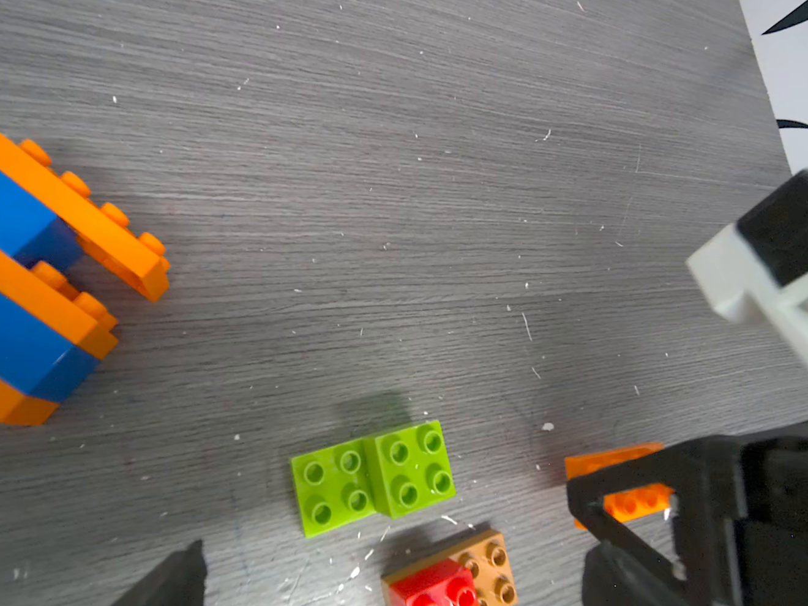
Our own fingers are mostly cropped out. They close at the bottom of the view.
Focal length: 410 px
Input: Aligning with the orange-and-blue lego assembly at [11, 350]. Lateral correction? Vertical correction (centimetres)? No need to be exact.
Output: Left by 12 cm, up by 3 cm
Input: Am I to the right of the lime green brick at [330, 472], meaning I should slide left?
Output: Yes
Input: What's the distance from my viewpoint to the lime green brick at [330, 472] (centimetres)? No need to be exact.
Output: 18 cm
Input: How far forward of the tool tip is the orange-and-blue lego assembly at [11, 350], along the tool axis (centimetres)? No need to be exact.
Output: 5 cm
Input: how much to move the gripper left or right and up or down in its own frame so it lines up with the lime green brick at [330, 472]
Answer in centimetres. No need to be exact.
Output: Left by 2 cm, down by 4 cm
